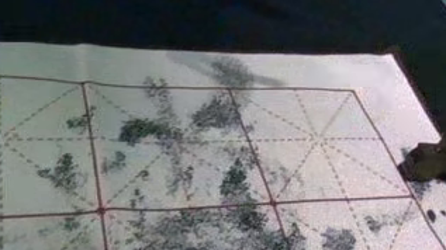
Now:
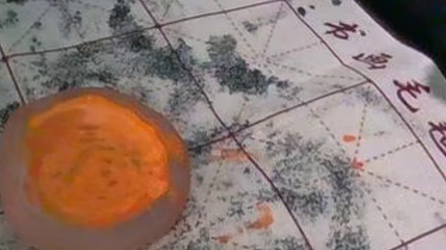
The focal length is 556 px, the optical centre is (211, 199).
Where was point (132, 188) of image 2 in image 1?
out of view
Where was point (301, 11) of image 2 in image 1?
[431, 216]
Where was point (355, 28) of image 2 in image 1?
out of view
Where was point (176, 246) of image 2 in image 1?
out of view
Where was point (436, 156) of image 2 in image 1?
out of view
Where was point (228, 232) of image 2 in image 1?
out of view
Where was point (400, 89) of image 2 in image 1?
out of view
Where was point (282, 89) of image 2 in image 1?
out of view
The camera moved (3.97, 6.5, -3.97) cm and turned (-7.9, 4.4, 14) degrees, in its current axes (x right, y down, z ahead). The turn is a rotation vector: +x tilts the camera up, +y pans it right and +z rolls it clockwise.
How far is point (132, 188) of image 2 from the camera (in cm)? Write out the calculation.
Match in image 1: out of view, so can't triangulate
Depth by eye ≈ 26.7 cm
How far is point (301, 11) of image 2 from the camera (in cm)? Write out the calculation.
Match in image 1: (431, 216)
Lens distortion: small
With the camera's turn undone = (431, 216) rotated by (7.9, -4.4, -14) degrees = (374, 92)
Shift in y = 92 - 11 = 81 px
Pixels from centre = 92 - 199 = -107 px
Depth = (focal length · move down - pixels from centre · move ahead) / shift = (556 · 6.5 - (-107) · (-3.97)) / 81 = (3614 - 424.79) / 81 = 3189.21 / 81 = 39.4 cm
